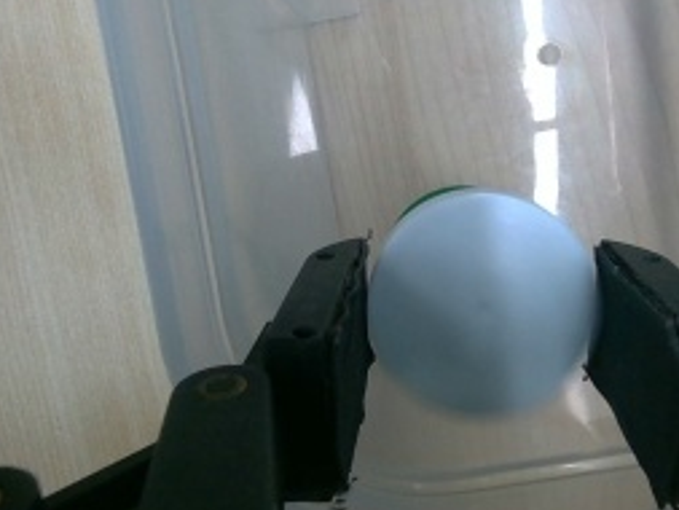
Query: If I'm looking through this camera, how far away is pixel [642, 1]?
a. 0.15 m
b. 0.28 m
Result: a
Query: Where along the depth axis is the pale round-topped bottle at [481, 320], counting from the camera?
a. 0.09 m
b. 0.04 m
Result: a
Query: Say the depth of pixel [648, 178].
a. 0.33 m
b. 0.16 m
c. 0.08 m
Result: b
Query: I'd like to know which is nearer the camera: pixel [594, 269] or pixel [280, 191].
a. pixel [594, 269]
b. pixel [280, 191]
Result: a
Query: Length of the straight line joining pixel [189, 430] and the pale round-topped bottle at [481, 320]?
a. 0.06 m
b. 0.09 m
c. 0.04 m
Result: c
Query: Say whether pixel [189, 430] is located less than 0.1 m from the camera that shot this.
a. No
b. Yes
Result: b
